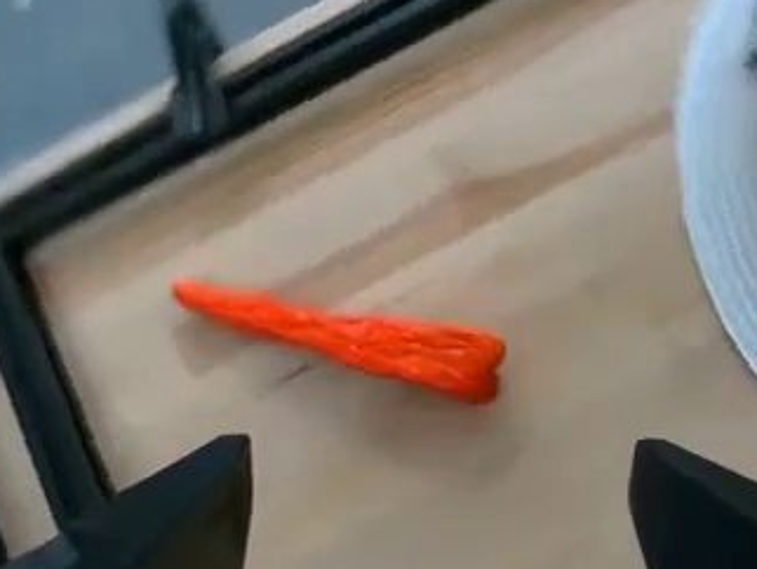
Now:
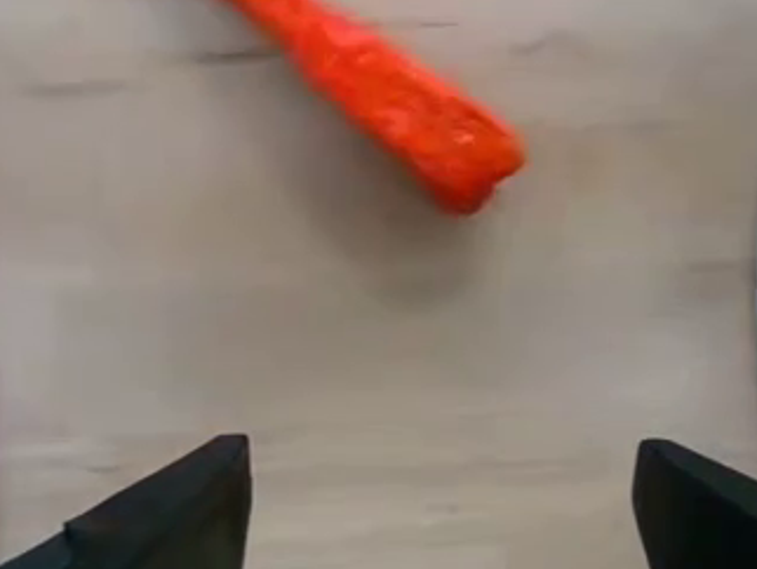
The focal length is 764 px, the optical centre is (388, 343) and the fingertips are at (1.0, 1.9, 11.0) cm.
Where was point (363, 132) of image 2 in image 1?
[397, 381]
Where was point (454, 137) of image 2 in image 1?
[452, 355]
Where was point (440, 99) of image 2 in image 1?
[431, 336]
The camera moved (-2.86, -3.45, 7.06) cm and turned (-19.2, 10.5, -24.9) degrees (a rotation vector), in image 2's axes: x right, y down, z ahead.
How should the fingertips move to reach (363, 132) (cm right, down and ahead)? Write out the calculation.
In image 1: (397, 381)
Lens distortion: small
Without the rotation = (397, 381) rotated by (19.2, -10.5, 24.9) degrees = (296, 94)
Disparity in x = 296 - 363 = -67 px
Pixels from centre = 296 - 388 = -92 px
Depth = (focal length * move right - pixels from centre * move ahead) / disparity = (764 * (-2.86) - (-92) * 7.06) / (-67) = (-2185.04 - (-649.52)) / (-67) = -1535.52 / (-67) = 22.9 cm
Right of the camera = (x - centre x) * depth / focal length = (363 - 388) * 22.9 / 764 = -0.7 cm
Down from the camera = (y - centre y) * depth / focal length = (132 - 343) * 22.9 / 764 = -6.3 cm
Offset = (right, down, depth) - fingertips = (-0.7, -6.3, 22.9) - (1.0, 1.9, 11.0) = (-1.7, -8.2, 11.9) cm
Would closing now pinch that exact spot? no
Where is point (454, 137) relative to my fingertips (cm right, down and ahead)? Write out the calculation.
In image 1: (452, 355)
Lens distortion: small
Without the rotation = (452, 355) rotated by (19.2, -10.5, 24.9) degrees = (360, 95)
Disparity in x = 360 - 454 = -94 px
Pixels from centre = 360 - 388 = -28 px
Depth = (focal length * move right - pixels from centre * move ahead) / disparity = (764 * (-2.86) - (-28) * 7.06) / (-94) = (-2185.04 - (-197.68)) / (-94) = -1987.36 / (-94) = 21.1 cm
Right of the camera = (x - centre x) * depth / focal length = (454 - 388) * 21.1 / 764 = 1.8 cm
Down from the camera = (y - centre y) * depth / focal length = (137 - 343) * 21.1 / 764 = -5.7 cm
Offset = (right, down, depth) - fingertips = (1.8, -5.7, 21.1) - (1.0, 1.9, 11.0) = (0.8, -7.6, 10.1) cm
Would closing now pinch that exact spot? no
